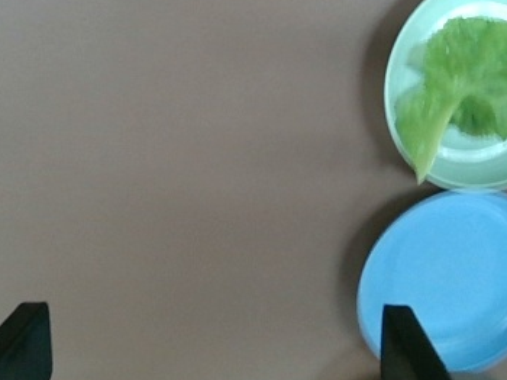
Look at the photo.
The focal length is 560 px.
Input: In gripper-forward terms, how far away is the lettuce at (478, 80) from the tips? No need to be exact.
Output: Roughly 0.34 m.
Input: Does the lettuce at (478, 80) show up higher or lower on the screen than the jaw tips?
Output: Higher.
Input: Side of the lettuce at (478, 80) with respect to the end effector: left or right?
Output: Right.
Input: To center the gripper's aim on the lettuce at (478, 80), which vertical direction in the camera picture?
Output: Up.
